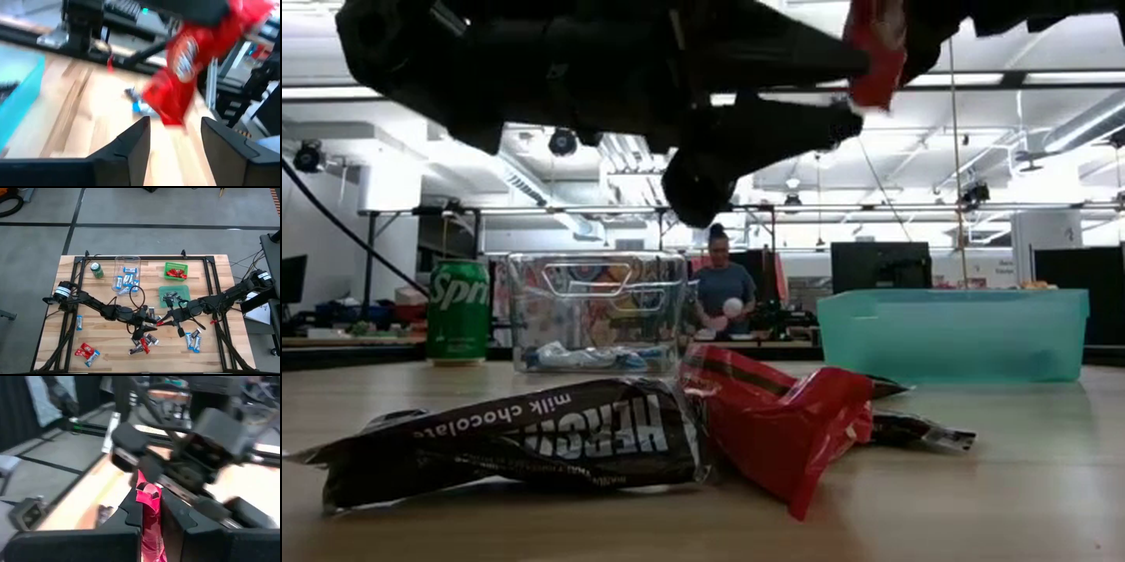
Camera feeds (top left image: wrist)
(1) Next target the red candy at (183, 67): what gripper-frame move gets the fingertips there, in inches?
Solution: right 0.1 inches / up 1.4 inches / forward 0.2 inches
